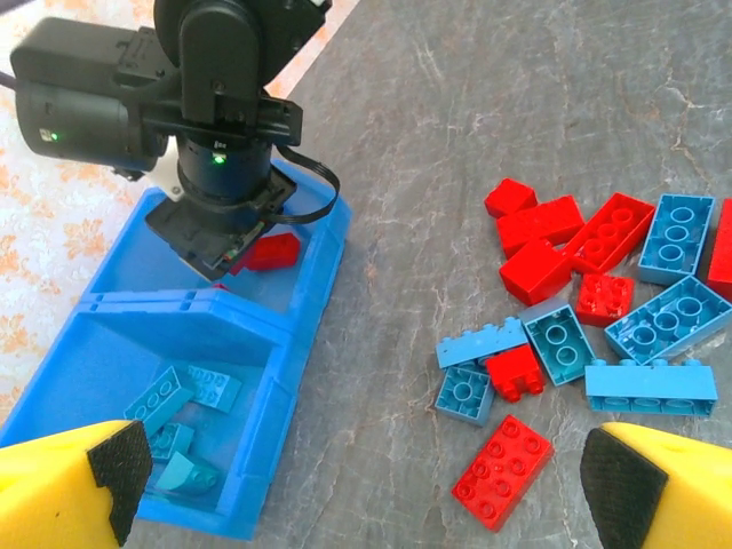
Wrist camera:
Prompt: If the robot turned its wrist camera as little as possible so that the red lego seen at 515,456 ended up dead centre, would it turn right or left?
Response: Right.

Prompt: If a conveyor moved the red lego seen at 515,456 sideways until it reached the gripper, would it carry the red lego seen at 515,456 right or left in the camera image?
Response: Left.

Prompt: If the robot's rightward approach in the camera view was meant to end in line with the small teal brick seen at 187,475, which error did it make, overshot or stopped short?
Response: Overshot.

